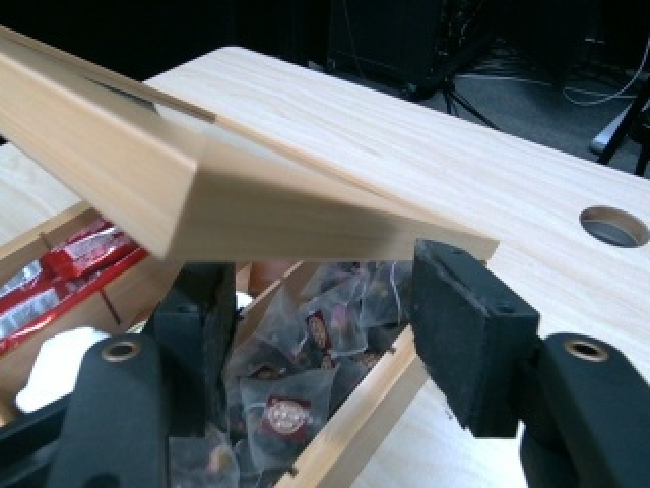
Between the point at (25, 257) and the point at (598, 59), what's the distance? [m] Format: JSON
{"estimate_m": 2.275}

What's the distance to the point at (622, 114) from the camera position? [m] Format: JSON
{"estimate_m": 1.652}

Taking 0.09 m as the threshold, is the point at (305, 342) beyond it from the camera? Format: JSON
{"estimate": true}

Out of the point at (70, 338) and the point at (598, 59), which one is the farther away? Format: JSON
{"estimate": "point at (598, 59)"}

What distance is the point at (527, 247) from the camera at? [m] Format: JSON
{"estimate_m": 0.362}

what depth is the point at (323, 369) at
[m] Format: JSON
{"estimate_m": 0.220}

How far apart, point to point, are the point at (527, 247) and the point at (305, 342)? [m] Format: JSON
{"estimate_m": 0.221}

